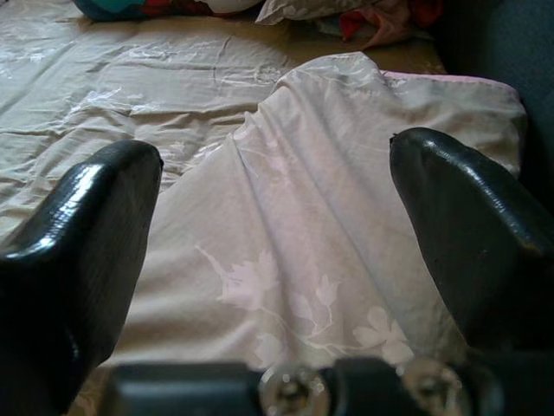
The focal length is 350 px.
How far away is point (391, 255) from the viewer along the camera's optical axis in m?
0.29

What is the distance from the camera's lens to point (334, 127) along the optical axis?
445mm

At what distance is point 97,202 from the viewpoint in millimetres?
64

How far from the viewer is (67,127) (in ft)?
2.20

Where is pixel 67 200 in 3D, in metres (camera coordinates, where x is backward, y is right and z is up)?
(-0.062, -0.037, 0.001)

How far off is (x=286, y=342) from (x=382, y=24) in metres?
0.73

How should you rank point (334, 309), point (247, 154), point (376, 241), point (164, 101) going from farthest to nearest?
1. point (164, 101)
2. point (247, 154)
3. point (376, 241)
4. point (334, 309)

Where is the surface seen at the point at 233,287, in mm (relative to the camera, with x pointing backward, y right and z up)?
(-287, -36, -65)

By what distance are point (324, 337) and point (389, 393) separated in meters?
0.21

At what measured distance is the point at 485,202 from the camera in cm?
6.4

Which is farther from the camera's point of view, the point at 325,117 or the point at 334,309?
the point at 325,117

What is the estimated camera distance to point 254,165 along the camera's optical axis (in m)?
0.41

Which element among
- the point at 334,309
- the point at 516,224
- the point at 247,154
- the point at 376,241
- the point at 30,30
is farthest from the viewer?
the point at 30,30

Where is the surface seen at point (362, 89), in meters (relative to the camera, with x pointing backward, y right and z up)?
(-0.491, 0.116, 0.161)

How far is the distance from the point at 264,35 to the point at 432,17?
38.2cm

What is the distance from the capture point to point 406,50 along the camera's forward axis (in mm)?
787

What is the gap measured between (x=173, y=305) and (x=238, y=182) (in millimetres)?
155

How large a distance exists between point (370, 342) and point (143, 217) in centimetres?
19.5

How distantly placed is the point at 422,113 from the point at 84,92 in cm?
67.9

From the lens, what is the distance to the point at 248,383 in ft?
0.15

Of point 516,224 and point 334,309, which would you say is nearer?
point 516,224

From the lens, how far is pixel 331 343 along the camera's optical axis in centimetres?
23.8

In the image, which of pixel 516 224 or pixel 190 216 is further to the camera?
pixel 190 216
